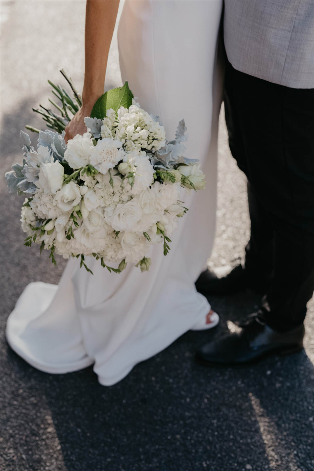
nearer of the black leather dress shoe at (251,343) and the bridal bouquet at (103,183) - the bridal bouquet
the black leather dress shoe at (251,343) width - 0.12 m
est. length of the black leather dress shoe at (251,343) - 0.29 m
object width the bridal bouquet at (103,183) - 0.35 m
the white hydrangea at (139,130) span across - 0.10 m
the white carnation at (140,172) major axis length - 0.07 m
